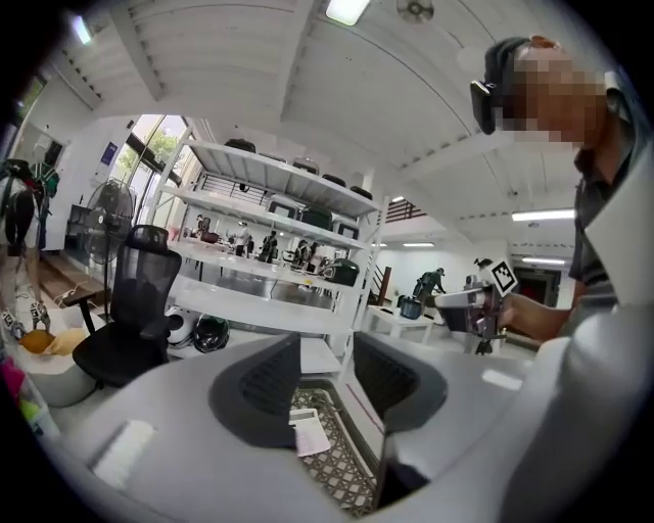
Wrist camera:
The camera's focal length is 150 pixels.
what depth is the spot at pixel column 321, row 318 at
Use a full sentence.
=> Seen from the camera, the spot at pixel column 321, row 318 lies at a depth of 155.1cm.
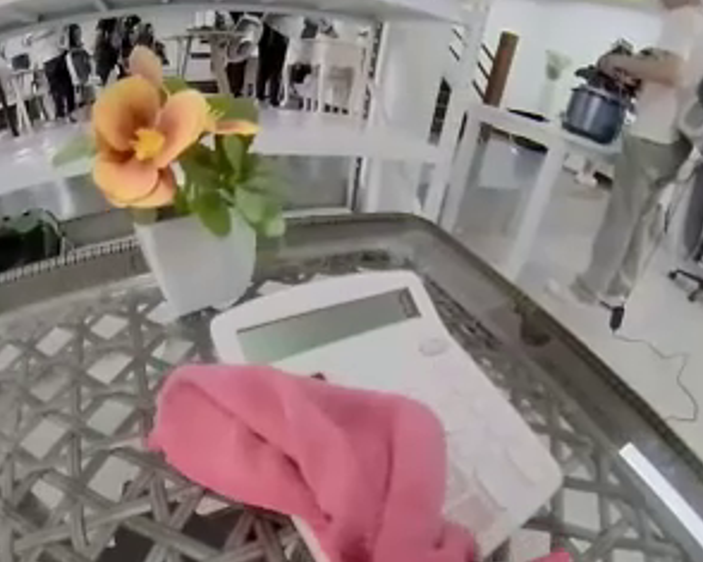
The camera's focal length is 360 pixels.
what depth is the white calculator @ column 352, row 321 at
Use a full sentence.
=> Seen from the camera, the white calculator @ column 352, row 321 lies at a depth of 18.2cm.
